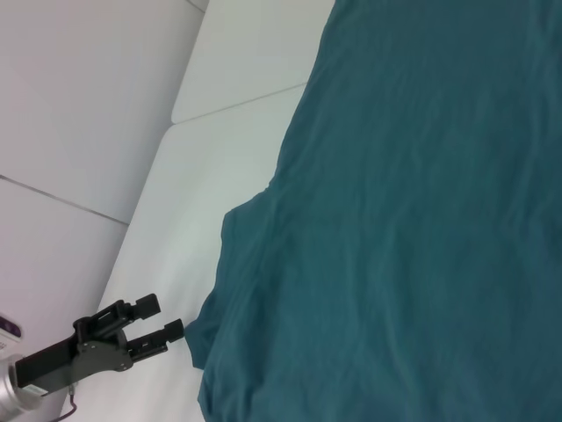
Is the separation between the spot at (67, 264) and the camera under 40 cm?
no
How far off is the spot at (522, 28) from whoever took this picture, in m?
0.377
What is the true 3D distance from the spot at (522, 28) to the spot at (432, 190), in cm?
12.8
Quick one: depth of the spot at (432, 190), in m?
0.384
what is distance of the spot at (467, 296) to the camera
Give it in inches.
13.1
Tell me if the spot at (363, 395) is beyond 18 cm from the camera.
yes
